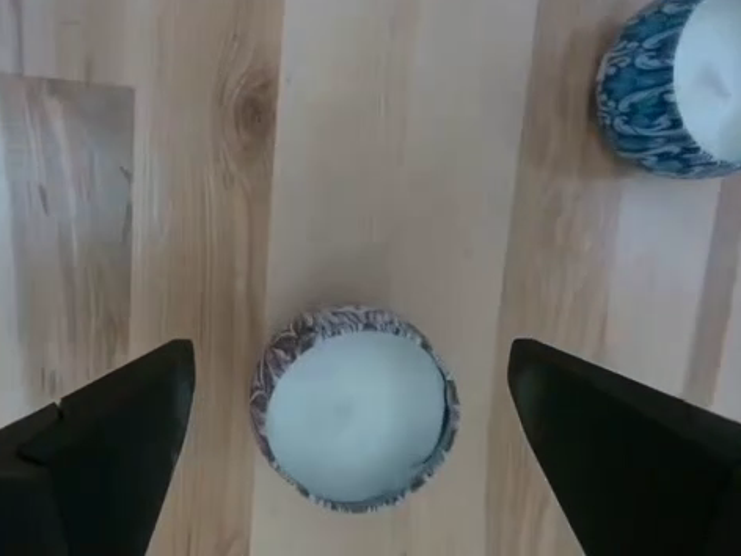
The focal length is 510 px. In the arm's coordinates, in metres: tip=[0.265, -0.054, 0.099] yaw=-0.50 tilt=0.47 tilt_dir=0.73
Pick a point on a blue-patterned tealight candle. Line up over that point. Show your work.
Blue-patterned tealight candle: at (733, 77)
Going straight down, the gripper lands at: (327, 357)
Gap right in the picture ≈ 0.127 m
Gap up in the picture ≈ 0.085 m
Picture right, in the arm's axes = (cos(yaw), sin(yaw)) = (cos(-0.50), sin(-0.50)) = (0.878, -0.479)
Picture up, in the arm's axes = (-sin(yaw), cos(yaw)) = (0.479, 0.878)
Move = gap right * picture right + gap up * picture up = 0.127 * (0.878, -0.479) + 0.085 * (0.479, 0.878) = (0.152, 0.014) m
Target = tip + move = (0.265, -0.054) + (0.152, 0.014) = (0.417, -0.040) m
Distance to move = sqrt(0.152^2 + 0.014^2) = 0.153 m
Lined up before moving (within 0.02 m)? 0.153 >= 0.02, so no
